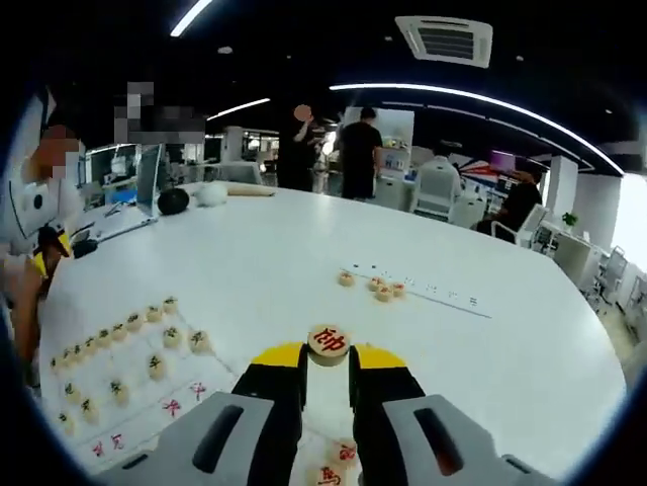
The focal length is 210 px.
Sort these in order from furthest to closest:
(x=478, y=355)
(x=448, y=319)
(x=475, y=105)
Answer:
(x=475, y=105)
(x=448, y=319)
(x=478, y=355)

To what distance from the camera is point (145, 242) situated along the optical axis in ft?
1.347

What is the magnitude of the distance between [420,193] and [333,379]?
2497 millimetres

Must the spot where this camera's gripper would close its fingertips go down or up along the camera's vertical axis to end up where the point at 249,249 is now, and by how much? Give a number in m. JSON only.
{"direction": "up", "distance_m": 0.047}

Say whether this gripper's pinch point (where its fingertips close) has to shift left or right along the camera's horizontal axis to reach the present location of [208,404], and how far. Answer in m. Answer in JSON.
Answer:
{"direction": "left", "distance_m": 0.051}

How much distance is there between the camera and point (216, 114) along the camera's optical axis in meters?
4.175

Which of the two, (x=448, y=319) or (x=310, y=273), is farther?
(x=310, y=273)

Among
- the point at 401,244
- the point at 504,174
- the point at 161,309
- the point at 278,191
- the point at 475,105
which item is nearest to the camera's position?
the point at 161,309

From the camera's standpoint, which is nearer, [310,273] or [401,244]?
[310,273]

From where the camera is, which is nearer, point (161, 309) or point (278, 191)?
point (161, 309)

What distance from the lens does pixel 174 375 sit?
0.481 feet

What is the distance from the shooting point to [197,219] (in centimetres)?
60.0

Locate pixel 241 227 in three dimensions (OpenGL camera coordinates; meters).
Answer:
(-0.236, 0.051, -0.555)

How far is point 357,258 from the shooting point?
43.1 centimetres

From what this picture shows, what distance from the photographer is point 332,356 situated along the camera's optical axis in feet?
0.340

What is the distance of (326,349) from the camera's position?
0.352 feet

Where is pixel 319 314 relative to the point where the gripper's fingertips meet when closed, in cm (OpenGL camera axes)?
(-2.1, -3.5, -14.5)

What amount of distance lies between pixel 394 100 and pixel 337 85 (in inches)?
57.67

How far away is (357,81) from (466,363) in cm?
444.9

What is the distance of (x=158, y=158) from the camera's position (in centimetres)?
48.8

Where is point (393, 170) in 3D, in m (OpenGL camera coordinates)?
(1.182, 1.337, -3.534)

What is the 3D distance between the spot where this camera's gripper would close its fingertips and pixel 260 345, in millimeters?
133

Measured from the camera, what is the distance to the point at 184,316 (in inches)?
9.01

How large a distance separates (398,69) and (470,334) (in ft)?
12.695

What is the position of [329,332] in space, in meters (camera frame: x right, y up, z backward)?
(0.001, -0.051, -0.119)

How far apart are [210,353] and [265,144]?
17.619ft

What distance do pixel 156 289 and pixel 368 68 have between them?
13.092 ft
